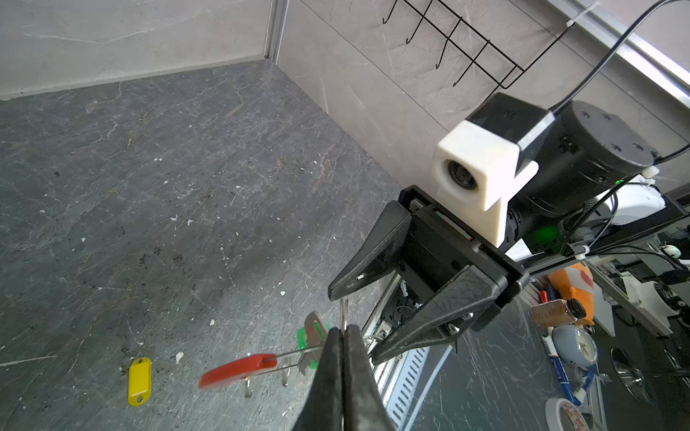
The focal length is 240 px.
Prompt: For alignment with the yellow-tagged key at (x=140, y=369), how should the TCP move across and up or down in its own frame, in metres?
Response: The gripper should go 0.258 m left and 0.225 m down.

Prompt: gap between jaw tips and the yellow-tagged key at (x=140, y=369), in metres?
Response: Something like 0.366 m.

